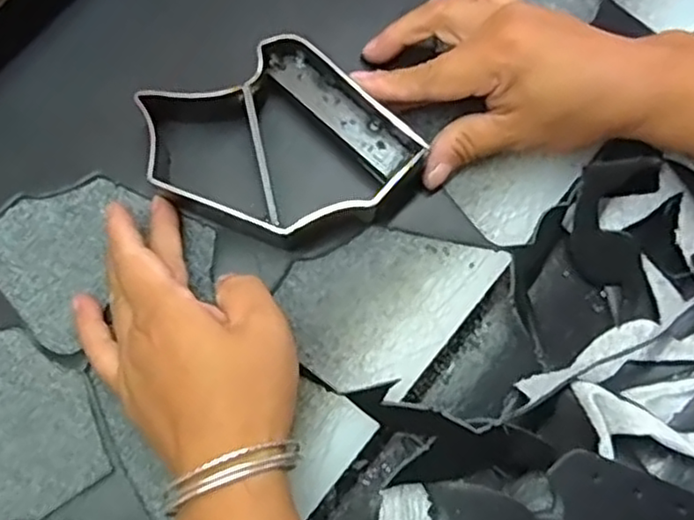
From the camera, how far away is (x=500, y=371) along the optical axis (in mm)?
385

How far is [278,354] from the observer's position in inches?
11.81

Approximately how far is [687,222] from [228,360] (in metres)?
0.254

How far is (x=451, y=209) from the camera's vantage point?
374 mm

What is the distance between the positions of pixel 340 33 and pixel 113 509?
0.316 m

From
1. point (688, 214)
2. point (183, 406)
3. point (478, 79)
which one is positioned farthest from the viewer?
point (688, 214)

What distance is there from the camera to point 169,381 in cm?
29.3

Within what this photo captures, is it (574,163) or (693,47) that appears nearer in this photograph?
(693,47)

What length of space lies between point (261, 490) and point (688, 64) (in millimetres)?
277

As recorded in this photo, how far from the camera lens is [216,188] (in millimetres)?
373

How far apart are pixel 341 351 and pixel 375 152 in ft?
0.350

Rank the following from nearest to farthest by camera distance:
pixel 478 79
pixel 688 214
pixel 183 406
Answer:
pixel 183 406, pixel 478 79, pixel 688 214

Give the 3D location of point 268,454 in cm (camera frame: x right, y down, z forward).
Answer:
(-3.3, 8.1, 28.5)

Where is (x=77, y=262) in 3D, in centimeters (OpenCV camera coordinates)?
(-14.8, 0.2, 36.1)

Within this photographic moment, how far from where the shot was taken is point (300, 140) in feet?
1.261

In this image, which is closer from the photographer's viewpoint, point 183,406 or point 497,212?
point 183,406

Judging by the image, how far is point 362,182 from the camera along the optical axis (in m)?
0.382

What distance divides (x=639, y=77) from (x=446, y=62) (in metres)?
0.090

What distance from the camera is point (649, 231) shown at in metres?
0.412

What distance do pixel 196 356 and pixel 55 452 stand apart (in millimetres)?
109

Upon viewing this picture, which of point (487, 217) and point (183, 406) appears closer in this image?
point (183, 406)

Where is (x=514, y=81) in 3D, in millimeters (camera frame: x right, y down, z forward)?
(81, -87, 334)

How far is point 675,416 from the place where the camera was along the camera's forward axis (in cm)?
36.3
